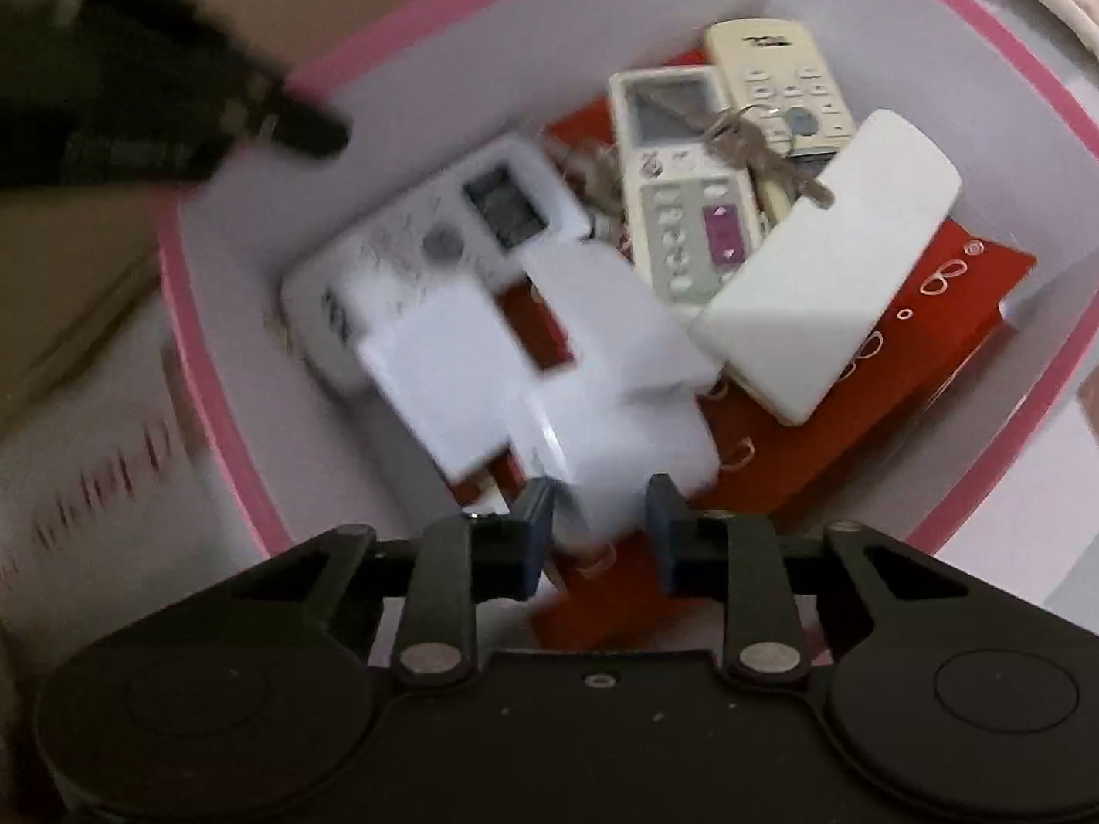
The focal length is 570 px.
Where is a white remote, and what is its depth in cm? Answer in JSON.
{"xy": [693, 218], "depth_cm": 21.7}
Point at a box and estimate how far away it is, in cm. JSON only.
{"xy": [526, 40], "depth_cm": 19.1}
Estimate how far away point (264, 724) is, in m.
0.040
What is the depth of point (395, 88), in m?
0.173
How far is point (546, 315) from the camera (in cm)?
21.5
